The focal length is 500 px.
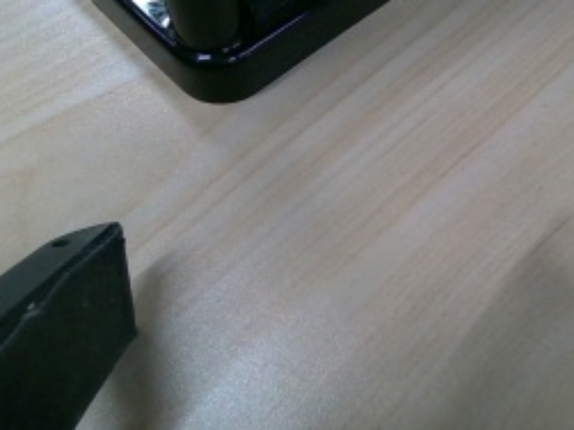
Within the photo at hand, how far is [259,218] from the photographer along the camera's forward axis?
4.25 inches

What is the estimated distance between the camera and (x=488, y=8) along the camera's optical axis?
0.131 metres

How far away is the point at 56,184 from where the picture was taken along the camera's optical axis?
11.5 cm

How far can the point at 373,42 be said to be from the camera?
0.127m

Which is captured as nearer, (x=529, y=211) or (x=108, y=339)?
(x=108, y=339)

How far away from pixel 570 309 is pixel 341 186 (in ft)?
0.174

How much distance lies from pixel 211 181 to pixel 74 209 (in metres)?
0.030

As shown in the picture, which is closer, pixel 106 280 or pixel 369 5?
pixel 106 280

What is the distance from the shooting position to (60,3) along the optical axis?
13.9cm

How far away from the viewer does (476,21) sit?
0.422 feet

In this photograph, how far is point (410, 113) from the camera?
0.384ft

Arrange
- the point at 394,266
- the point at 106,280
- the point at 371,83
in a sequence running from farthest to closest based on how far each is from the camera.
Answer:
the point at 371,83 → the point at 394,266 → the point at 106,280

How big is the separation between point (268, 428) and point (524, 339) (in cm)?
5.1

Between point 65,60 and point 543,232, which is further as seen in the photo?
point 65,60

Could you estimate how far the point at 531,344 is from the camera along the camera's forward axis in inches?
3.65

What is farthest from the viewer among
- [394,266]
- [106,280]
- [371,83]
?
[371,83]

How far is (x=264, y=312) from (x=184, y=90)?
5.8 cm

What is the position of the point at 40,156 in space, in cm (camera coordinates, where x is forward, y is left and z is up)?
(11.8, 5.7, 1.3)

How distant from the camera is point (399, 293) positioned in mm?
99

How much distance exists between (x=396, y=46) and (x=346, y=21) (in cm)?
1.5

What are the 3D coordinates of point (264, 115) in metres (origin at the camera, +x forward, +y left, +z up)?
(0.119, 0.005, 0.024)

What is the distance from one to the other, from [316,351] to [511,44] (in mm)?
93

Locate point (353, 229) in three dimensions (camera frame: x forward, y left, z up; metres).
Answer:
(0.105, -0.014, -0.003)
